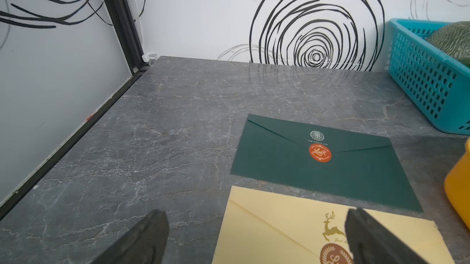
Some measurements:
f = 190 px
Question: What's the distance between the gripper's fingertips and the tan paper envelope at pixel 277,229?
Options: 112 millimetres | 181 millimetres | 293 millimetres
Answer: 112 millimetres

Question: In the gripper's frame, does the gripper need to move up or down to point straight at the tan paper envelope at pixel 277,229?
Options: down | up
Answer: down

